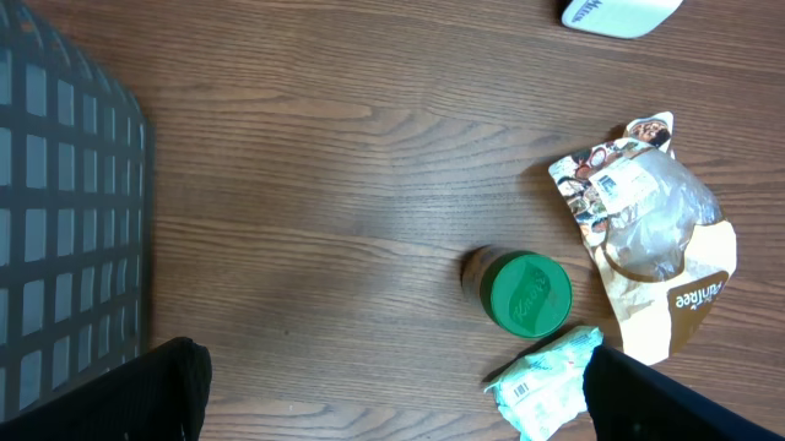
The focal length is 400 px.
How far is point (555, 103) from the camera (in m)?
0.388
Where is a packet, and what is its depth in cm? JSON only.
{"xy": [658, 234], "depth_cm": 35.9}
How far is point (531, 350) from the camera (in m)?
0.391
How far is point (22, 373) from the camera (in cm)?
18.9
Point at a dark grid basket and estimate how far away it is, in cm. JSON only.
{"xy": [75, 126], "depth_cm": 22.0}
